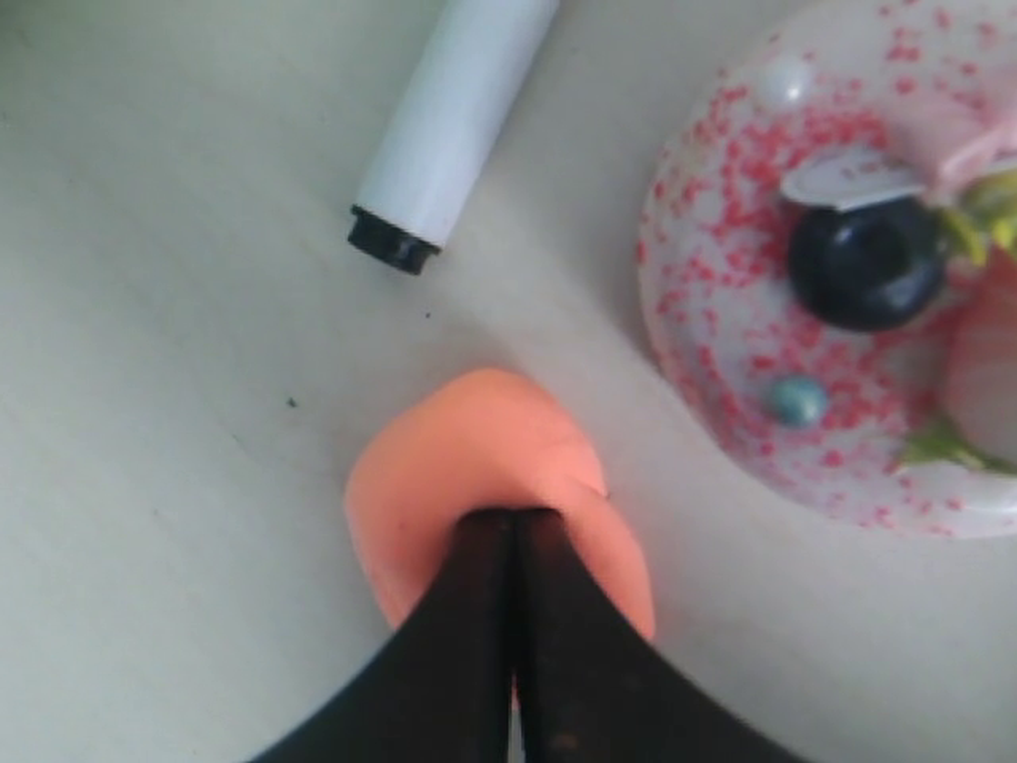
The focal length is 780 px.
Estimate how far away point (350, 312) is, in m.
0.130
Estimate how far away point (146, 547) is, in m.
0.138
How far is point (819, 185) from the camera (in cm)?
8.1
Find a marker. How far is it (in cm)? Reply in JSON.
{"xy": [450, 118], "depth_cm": 11.4}
